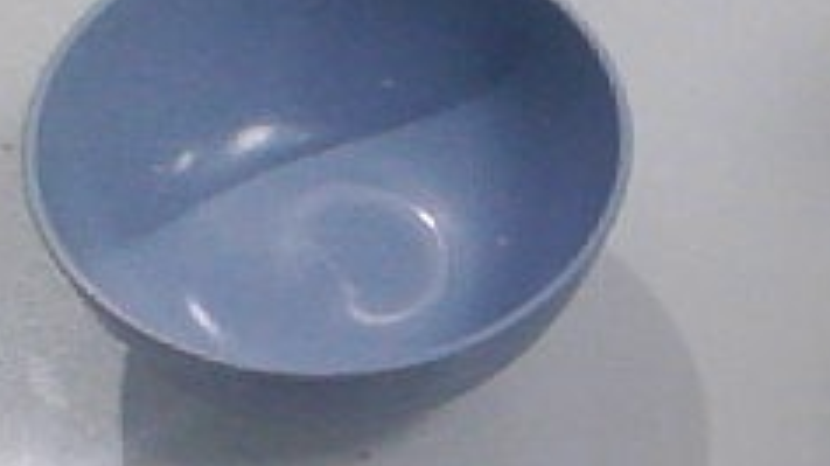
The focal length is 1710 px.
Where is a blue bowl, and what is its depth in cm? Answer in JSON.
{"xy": [330, 152], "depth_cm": 43.5}
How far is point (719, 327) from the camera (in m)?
0.410
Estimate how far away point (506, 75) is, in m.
0.420
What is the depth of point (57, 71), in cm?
39.3
